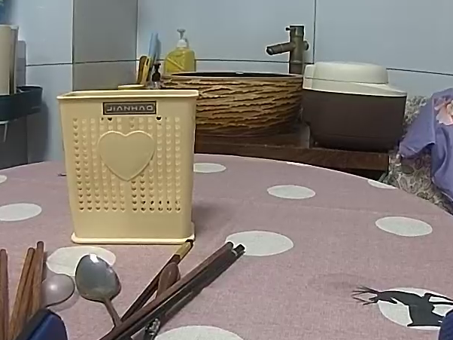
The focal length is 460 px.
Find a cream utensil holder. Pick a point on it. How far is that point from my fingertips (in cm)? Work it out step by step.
Where the fingertips would meet: at (255, 308), depth ~ 12.9 cm
Cream utensil holder: at (127, 143), depth ~ 44.6 cm
Ahead = object depth - fingertip depth = 44.6 - 12.9 = 31.7 cm
Right of the fingertips ~ -12.3 cm
Down from the fingertips ~ -7.3 cm
Distance = sqrt(ahead**2 + right**2 + down**2) = sqrt(31.7**2 + (-12.3)**2 + (-7.3)**2) = 34.8 cm
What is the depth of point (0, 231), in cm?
48.4
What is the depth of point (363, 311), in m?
0.358
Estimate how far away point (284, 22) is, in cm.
140.1
